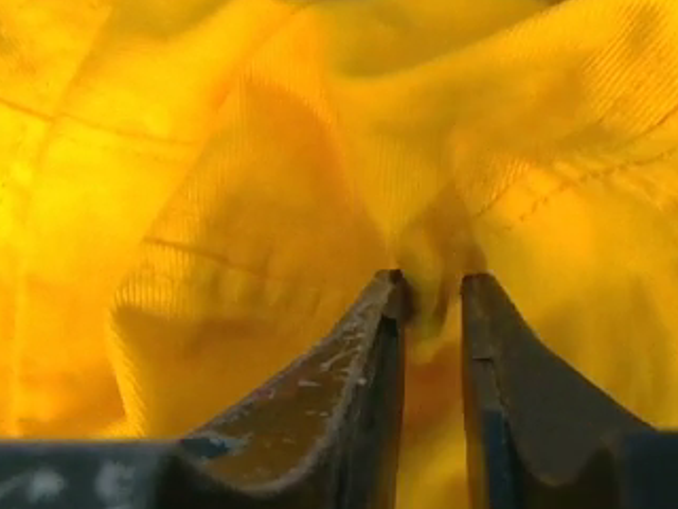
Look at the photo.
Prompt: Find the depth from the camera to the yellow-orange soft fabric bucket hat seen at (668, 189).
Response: ~117 mm

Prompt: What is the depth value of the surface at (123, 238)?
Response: ~160 mm

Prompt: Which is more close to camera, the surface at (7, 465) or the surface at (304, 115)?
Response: the surface at (7, 465)

